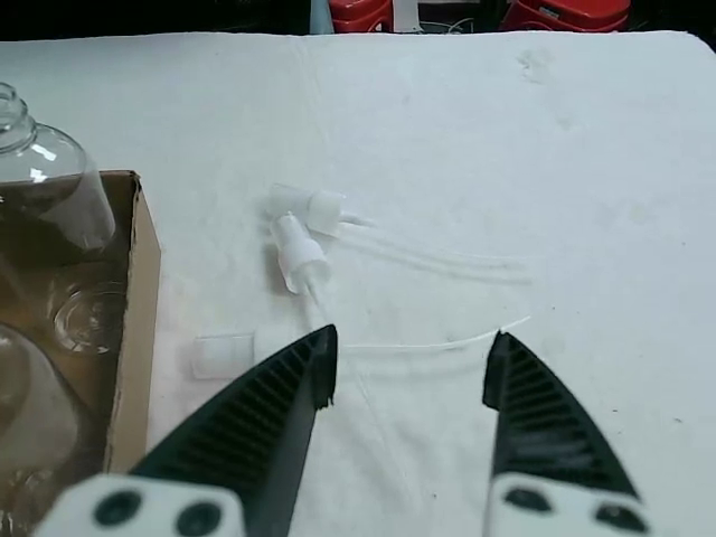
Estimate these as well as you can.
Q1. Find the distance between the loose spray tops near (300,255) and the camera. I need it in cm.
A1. 24.2 cm.

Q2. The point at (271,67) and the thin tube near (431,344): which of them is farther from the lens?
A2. The point at (271,67).

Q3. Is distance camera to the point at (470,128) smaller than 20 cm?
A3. Nope.

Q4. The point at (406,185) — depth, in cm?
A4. 30.5 cm.

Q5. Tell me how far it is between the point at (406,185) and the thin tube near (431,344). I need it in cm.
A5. 11.0 cm.

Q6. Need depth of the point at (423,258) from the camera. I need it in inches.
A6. 10.6 in.

